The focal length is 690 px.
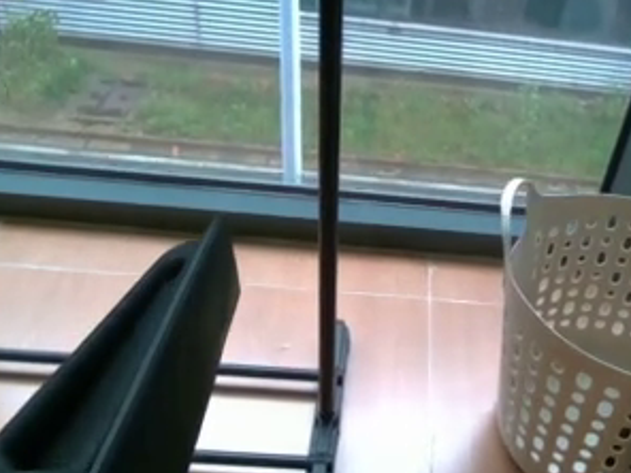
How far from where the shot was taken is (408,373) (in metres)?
1.14

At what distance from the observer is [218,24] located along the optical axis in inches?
49.85

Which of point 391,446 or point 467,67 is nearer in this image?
point 391,446

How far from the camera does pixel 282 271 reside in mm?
1337

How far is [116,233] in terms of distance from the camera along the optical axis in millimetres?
1423

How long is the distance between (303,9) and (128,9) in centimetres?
29.9

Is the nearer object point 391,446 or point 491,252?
point 391,446

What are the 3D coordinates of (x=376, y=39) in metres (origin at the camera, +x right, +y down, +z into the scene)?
(0.112, -0.346, 1.239)

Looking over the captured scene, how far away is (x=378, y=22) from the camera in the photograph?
48.03 inches

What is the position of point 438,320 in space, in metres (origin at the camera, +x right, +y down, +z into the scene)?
(0.227, 0.154, 1.246)

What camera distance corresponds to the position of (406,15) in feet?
3.96

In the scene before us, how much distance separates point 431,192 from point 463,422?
20.79 inches

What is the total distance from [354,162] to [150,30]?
43.1 centimetres

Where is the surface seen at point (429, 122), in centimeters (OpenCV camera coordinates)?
(22.2, -21.8, 132.2)

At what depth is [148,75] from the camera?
1345 millimetres

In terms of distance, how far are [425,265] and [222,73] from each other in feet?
1.72

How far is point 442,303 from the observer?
4.221ft

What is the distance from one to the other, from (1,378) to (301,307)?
477 mm

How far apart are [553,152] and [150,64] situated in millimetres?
770

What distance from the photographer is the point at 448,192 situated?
1.41 metres

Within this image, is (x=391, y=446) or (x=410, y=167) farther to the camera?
(x=410, y=167)
